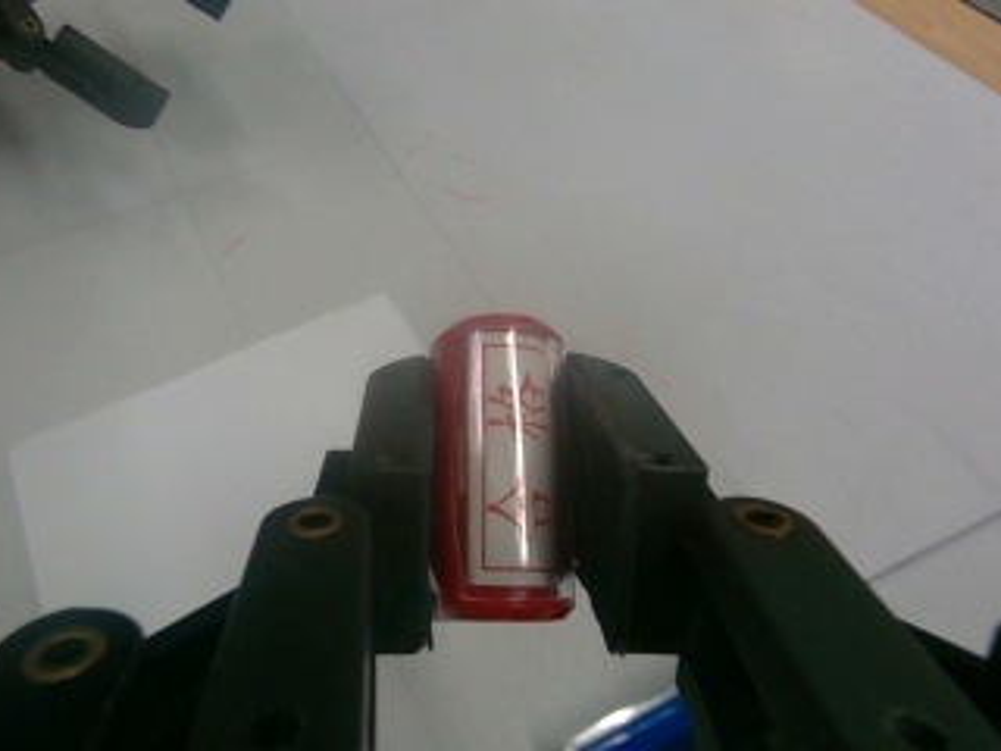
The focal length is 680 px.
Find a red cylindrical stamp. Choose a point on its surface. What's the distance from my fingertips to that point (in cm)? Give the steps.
Where the fingertips would meet: at (490, 414), depth ≈ 11.2 cm
Red cylindrical stamp: at (498, 514), depth ≈ 8.6 cm
Forward = object depth − fingertip depth = 8.6 − 11.2 = -2.6 cm
Right of the fingertips ≈ -0.1 cm
Down from the fingertips ≈ 1.1 cm
Distance = √(forward² + right² + down²) = √((-2.6)² + (-0.1)² + 1.1²) = 2.8 cm
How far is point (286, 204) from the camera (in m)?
0.30
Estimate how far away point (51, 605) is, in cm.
20.4
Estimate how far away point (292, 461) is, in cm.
23.0
